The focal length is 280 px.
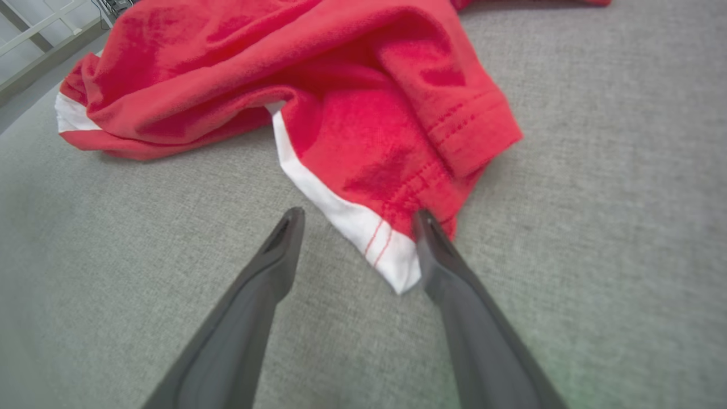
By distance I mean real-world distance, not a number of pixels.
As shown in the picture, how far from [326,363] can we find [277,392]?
1.8 centimetres

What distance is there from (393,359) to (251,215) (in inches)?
3.26

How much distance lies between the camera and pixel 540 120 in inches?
4.35

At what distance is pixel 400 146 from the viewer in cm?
10.3

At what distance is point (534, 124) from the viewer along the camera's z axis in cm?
11.0

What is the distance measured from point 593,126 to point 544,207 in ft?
0.136

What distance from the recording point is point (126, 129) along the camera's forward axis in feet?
0.508

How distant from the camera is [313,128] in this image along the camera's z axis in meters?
0.125

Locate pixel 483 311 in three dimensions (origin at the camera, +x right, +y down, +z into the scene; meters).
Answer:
(0.029, 0.027, 0.066)

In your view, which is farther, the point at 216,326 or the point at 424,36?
the point at 424,36

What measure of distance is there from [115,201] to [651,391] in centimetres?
23.6

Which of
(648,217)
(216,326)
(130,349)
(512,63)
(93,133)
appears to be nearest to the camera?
(216,326)

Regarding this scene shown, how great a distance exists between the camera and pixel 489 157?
93 mm

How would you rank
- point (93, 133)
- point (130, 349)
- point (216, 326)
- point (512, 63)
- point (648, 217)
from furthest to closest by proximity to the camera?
point (93, 133), point (512, 63), point (130, 349), point (648, 217), point (216, 326)

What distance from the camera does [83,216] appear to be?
159 mm

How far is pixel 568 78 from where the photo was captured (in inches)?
4.67

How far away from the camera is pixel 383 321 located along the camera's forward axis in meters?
0.088

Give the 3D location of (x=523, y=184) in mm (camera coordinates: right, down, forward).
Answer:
(58, -5, 98)

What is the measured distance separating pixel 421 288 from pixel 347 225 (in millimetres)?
35

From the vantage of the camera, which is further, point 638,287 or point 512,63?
point 512,63

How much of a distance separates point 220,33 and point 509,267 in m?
0.186

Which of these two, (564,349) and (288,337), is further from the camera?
(288,337)

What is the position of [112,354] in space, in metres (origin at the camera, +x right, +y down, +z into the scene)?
(-0.100, 0.063, 0.107)
